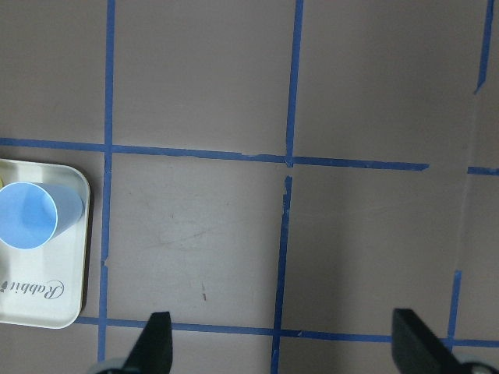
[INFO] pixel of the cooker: Can't see any cooker
